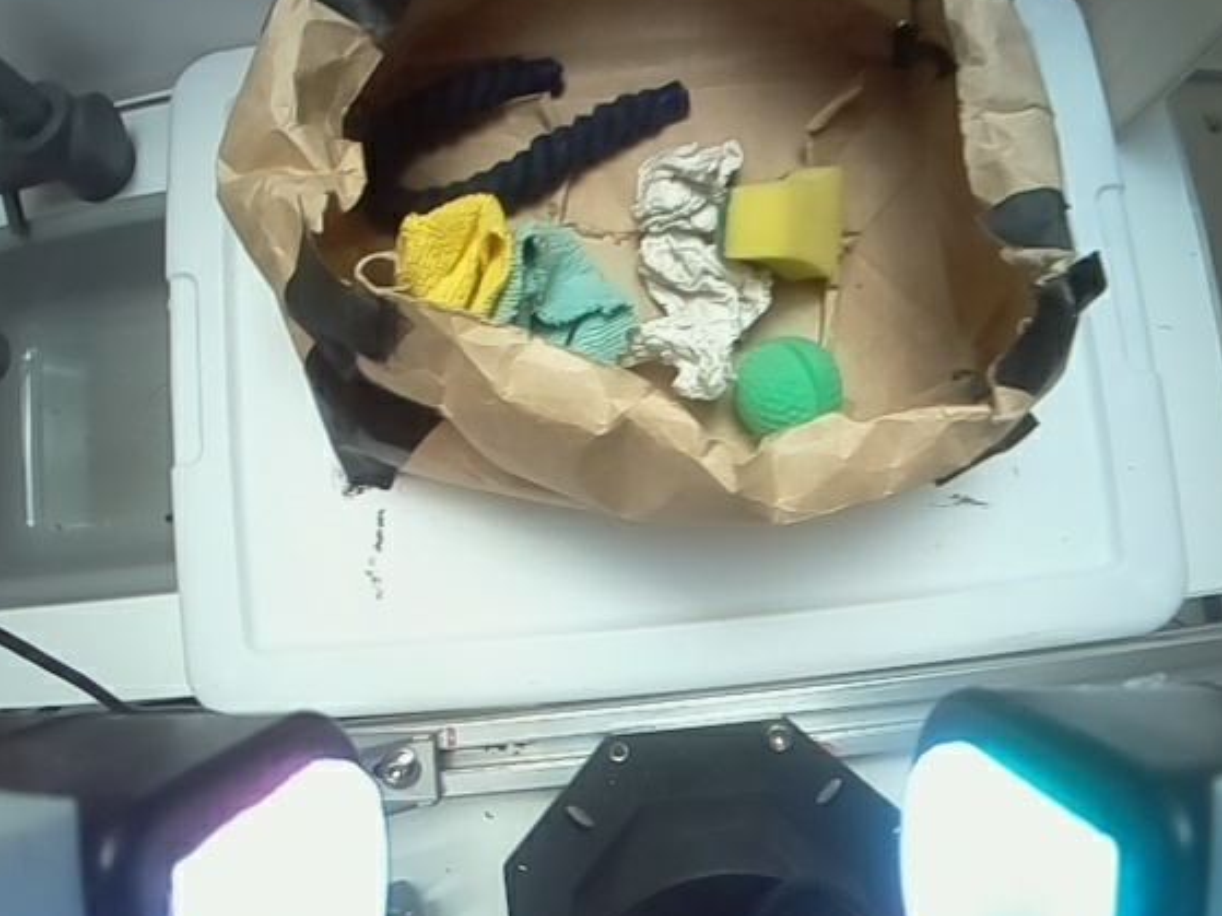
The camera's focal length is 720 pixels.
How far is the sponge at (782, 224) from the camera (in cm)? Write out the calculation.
Actual size ≈ 3.4 cm
Opposite edges: (782, 180), (782, 276)
Size in pixels = 276 - 180 = 96 px
Depth = focal length * actual size / size in pixels = 720 * 3.4 / 96 = 25.5 cm
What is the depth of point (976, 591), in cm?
28.1
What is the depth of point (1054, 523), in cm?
28.3
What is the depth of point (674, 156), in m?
0.275
